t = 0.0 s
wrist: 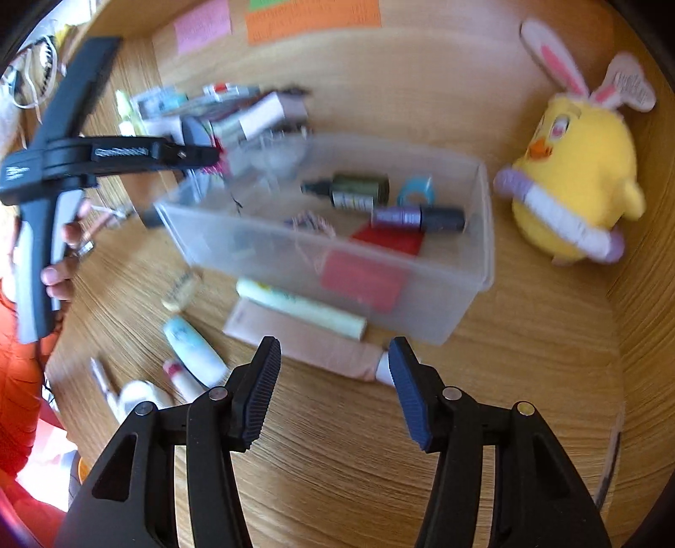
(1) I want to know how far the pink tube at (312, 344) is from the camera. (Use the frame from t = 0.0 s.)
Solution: 0.170 m.
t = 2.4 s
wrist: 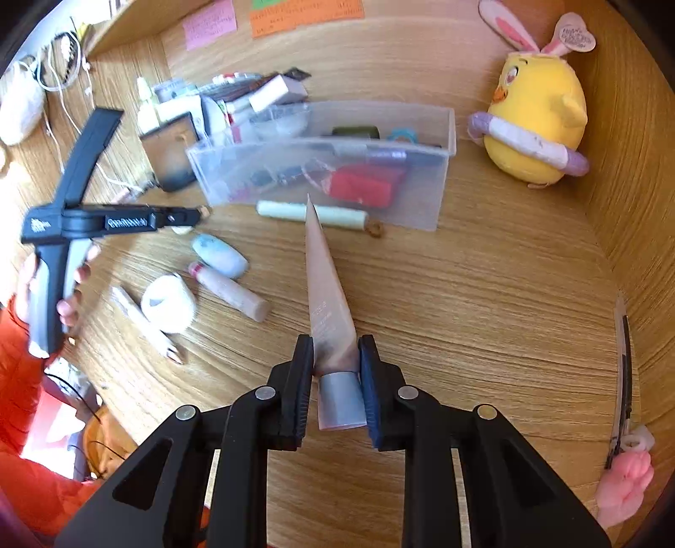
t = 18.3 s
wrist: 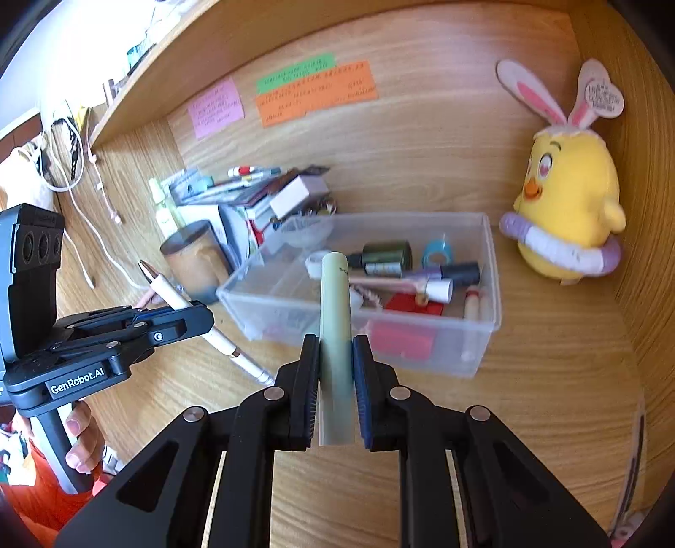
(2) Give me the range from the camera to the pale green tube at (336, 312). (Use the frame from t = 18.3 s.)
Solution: 0.130 m.
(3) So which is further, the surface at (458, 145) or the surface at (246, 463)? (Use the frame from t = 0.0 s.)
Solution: The surface at (458, 145).
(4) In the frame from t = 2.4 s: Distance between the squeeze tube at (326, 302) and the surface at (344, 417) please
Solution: 0.062 m.
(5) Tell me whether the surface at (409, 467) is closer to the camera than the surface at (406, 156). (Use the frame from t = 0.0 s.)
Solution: Yes.
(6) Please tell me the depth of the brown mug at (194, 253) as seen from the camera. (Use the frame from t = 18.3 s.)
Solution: 0.332 m.
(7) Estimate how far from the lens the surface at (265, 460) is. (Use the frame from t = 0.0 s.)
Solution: 0.127 m.
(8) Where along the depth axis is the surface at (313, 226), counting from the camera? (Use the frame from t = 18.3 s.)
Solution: 0.355 m.
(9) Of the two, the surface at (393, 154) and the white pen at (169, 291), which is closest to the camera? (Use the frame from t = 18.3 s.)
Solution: The white pen at (169, 291).
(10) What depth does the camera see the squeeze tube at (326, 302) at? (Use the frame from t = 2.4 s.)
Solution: 0.135 m.
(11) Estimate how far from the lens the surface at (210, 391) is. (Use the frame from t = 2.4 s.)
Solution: 0.135 m.
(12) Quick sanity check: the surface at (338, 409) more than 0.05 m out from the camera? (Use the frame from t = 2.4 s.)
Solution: Yes.
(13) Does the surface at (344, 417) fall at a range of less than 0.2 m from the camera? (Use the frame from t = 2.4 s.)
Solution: Yes.
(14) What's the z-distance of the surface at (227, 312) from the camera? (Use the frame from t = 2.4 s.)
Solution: 0.175 m.
